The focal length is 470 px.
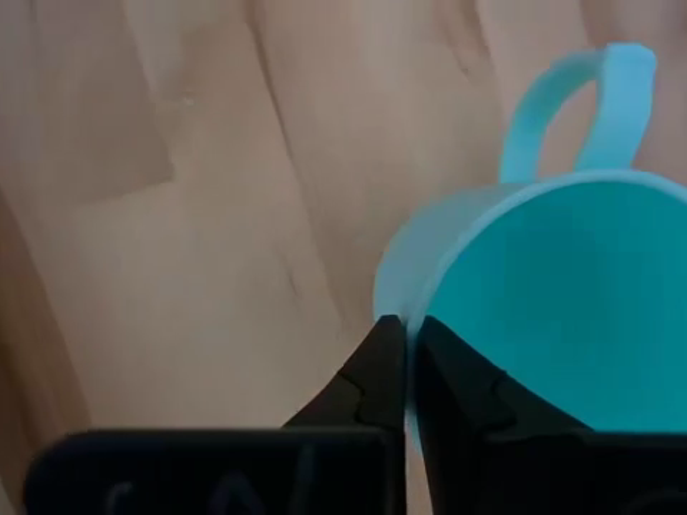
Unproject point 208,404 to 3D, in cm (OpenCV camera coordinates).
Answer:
(-5.3, 5.8, 18.5)

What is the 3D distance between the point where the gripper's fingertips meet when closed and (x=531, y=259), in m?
0.060

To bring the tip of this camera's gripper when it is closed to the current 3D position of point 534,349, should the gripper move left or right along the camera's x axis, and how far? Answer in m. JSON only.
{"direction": "right", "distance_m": 0.045}

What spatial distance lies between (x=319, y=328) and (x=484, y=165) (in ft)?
0.305

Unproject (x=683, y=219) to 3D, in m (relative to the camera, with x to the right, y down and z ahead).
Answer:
(0.079, -0.009, 0.102)

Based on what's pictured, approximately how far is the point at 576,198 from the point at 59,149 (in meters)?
0.185

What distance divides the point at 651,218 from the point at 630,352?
4.0cm

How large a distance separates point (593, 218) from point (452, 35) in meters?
0.101

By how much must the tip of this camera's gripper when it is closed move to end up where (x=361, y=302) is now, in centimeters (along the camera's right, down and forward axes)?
(-0.9, -0.2, 7.6)

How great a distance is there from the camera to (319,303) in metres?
0.184

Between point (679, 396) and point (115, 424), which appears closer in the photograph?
point (679, 396)

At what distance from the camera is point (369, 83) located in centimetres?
18.3

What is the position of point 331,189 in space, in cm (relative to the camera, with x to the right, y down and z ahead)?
(-0.5, -2.7, 18.4)

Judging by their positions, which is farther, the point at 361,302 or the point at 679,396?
the point at 361,302

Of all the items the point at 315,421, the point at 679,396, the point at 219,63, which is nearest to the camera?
the point at 315,421

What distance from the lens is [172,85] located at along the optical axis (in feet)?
0.601

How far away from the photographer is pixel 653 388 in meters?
0.117

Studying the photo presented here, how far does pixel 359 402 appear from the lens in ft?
0.214

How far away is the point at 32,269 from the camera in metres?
0.184

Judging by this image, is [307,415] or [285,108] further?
[285,108]

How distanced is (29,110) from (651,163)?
0.249m

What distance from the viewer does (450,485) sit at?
0.073 meters

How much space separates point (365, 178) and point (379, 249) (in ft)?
0.095

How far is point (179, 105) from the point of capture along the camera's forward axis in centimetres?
18.3

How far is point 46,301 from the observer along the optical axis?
184 millimetres

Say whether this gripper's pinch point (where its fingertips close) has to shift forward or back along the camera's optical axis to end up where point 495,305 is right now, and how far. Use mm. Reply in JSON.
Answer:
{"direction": "forward", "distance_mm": 44}

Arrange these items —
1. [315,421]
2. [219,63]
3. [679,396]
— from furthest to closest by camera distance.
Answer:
1. [219,63]
2. [679,396]
3. [315,421]
